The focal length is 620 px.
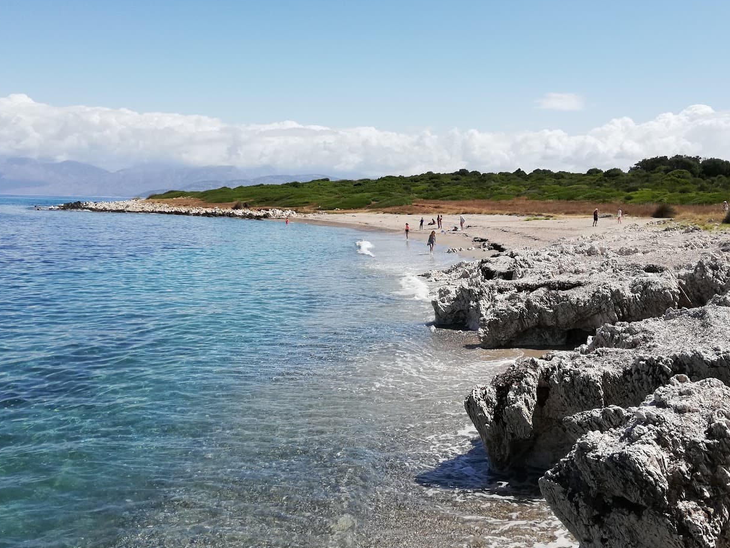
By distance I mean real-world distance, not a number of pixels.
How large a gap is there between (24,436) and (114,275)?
833 inches

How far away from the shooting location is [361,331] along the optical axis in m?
17.4

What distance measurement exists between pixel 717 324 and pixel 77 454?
31.5ft

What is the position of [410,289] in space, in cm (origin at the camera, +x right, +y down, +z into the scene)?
(189, 61, 2528)

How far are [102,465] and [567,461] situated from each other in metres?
6.79

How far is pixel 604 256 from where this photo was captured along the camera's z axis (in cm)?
1987

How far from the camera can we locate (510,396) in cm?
808

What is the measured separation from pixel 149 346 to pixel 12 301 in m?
9.79

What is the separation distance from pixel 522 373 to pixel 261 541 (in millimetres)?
3831

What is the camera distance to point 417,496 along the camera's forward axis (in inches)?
308

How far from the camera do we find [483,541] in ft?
22.0

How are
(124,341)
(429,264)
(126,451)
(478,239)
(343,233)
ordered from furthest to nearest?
(343,233) > (478,239) > (429,264) > (124,341) > (126,451)

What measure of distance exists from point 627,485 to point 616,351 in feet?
13.0

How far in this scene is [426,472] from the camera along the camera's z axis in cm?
848

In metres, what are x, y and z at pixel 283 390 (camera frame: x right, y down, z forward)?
(-1.57, 2.27, 12.32)

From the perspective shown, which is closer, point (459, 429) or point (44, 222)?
point (459, 429)

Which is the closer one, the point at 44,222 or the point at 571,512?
the point at 571,512

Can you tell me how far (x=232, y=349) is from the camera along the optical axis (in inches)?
622

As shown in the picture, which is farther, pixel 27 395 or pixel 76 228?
pixel 76 228

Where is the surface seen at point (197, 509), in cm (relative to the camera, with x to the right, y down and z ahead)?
(-201, 285, 777)

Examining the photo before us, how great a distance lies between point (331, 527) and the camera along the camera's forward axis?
285 inches

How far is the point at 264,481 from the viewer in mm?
8438

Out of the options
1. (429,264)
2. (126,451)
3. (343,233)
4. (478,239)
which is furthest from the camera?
(343,233)
